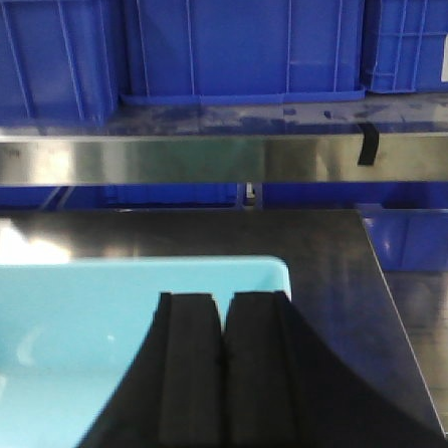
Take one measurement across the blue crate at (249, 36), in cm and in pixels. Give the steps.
Physical size ≈ 31.6 cm
Endpoints: (128, 41), (359, 32)
Size in pixels = √((359 − 128)² + (41 − 32)²) = 231 px
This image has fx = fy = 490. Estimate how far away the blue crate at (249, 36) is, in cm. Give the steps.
Depth = focal length × physical size / size in pixels = 490 × 31.6 / 231 = 67.0 cm
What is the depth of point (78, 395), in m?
0.379
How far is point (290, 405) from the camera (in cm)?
7.9
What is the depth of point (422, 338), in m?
0.957
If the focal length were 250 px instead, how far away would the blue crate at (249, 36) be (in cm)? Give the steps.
Depth = focal length × physical size / size in pixels = 250 × 31.6 / 231 = 34.2 cm
